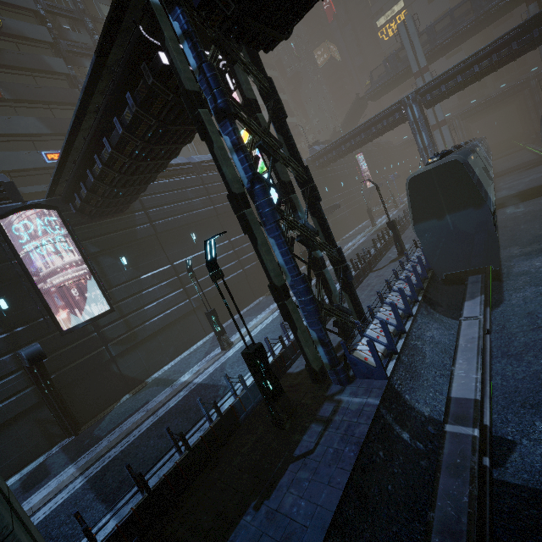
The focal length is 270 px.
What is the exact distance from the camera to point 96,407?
14797 millimetres

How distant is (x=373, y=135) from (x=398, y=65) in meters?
26.9

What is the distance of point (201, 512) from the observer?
625cm

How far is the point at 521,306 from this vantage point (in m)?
9.97

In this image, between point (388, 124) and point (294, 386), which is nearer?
point (294, 386)

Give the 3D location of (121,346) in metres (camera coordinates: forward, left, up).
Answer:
(16.11, 8.89, -4.51)

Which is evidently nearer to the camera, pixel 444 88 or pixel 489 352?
pixel 489 352

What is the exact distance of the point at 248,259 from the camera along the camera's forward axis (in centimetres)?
2494

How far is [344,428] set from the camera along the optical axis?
676 cm

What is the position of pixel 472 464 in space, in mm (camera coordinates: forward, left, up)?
(5148, -3821, -3676)

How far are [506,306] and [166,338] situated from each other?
18195 mm

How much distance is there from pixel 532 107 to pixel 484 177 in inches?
3152

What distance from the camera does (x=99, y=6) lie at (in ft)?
111

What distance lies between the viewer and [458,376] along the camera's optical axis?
7250 millimetres

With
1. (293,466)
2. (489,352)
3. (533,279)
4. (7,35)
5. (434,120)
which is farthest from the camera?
(434,120)

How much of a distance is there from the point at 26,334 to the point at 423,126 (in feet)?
121

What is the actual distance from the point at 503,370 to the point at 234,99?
11.7 m

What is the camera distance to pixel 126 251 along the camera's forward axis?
17703mm

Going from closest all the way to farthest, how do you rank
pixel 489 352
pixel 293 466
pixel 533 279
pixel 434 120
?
pixel 293 466, pixel 489 352, pixel 533 279, pixel 434 120

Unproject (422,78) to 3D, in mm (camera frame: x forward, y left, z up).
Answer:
(45062, -25136, 32037)

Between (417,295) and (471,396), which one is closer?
(471,396)

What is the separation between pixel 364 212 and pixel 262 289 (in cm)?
2977

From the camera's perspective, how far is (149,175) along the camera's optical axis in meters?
13.3
